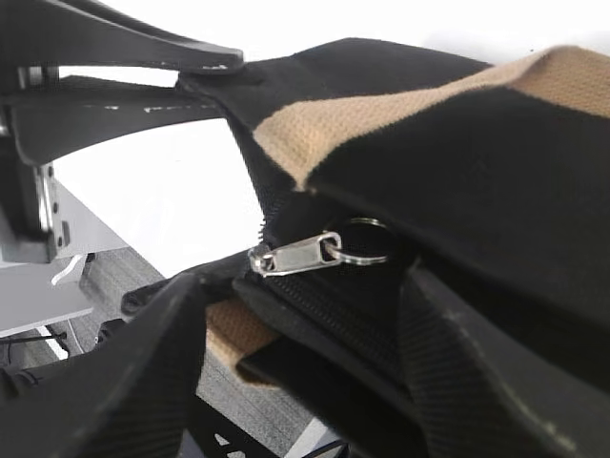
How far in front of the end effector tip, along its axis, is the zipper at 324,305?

1.2 centimetres.

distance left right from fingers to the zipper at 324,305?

Right by 0.7 centimetres.

